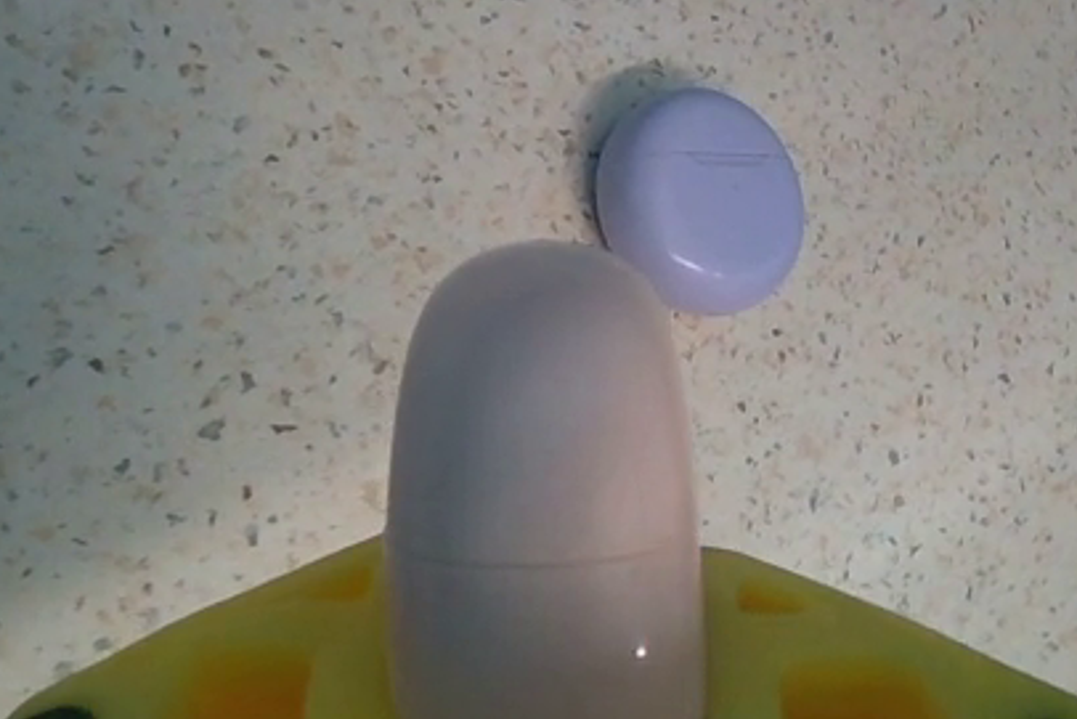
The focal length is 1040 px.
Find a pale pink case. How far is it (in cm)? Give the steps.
Location: (545, 518)
Endpoints: (385, 561), (695, 539)
Size in the image = sqrt((695 - 385)^2 + (561 - 539)^2) = 311 px
True size: about 1.9 cm
Depth = focal length * true size / size in the image = 1040 * 1.9 / 311 = 6.4 cm
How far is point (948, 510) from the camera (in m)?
0.252
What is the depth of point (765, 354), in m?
0.235
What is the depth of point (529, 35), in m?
0.225
